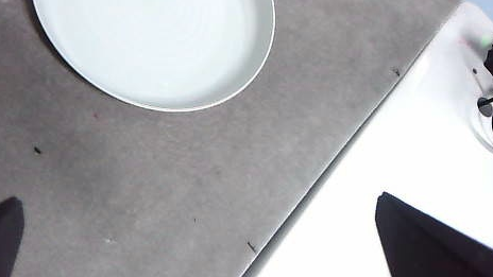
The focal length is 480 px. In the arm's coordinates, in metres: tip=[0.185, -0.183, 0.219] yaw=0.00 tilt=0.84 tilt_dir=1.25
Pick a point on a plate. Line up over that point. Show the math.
Plate: pixel (252, 12)
Going straight down, the gripper lands at: (95, 270)
Gap right in the picture ≈ 0.108 m
Gap up in the picture ≈ 0.201 m
Picture right, in the arm's axes = (cos(yaw), sin(yaw)) = (cos(0.00), sin(0.00)) = (1.000, 0.000)
Picture up, in the arm's axes = (-sin(yaw), cos(yaw)) = (0.000, 1.000)
Move = gap right × picture right + gap up × picture up = 0.108 × (1.000, 0.000) + 0.201 × (0.000, 1.000) = (0.108, 0.201) m
New position = tip + move = (0.185, -0.183) + (0.108, 0.201) = (0.293, 0.018) m
Length of the move = √(0.108² + 0.201²) = 0.228 m
Lined up already (within 0.02 m)? 0.228 ≥ 0.02, so no
